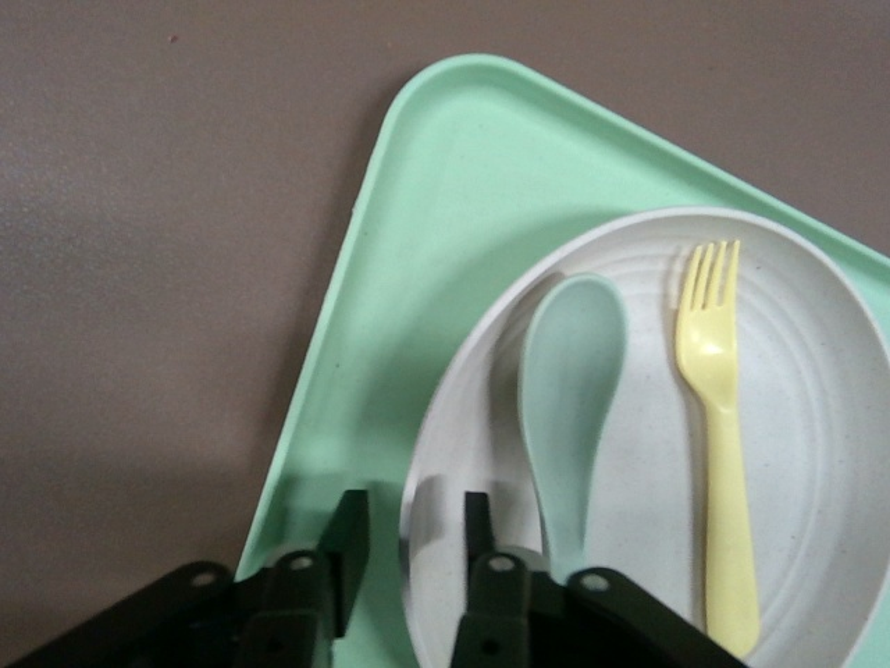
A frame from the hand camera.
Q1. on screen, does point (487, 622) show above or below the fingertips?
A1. Below.

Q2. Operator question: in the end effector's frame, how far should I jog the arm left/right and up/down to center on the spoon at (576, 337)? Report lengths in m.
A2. Right by 0.050 meters, then up by 0.062 meters.

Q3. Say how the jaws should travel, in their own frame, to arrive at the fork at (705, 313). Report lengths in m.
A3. Right by 0.101 meters, then up by 0.069 meters, then forward by 0.032 meters.

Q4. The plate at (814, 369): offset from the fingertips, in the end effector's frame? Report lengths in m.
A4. Right by 0.152 meters, then up by 0.047 meters, then forward by 0.048 meters.

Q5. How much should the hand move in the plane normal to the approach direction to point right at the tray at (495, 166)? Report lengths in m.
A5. Right by 0.025 meters, then up by 0.117 meters.

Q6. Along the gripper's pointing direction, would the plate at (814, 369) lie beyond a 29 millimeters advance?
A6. Yes.

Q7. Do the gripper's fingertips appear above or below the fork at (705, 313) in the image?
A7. Below.

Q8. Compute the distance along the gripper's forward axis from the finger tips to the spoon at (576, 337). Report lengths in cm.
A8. 1.0 centimeters.

